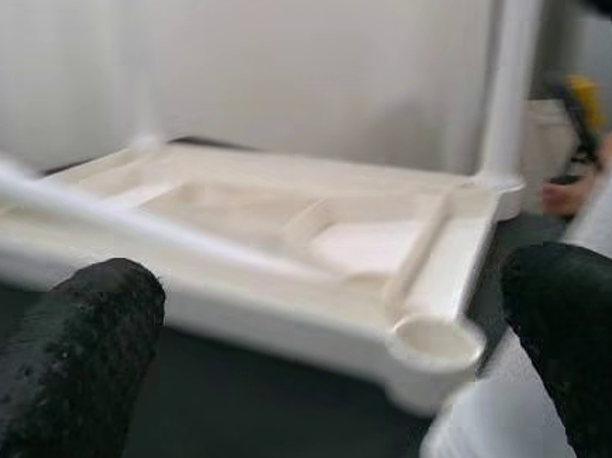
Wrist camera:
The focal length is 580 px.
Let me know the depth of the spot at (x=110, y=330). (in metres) 0.077 m
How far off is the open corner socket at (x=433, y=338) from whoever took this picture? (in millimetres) 331 mm
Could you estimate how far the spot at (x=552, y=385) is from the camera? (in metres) 0.089 m
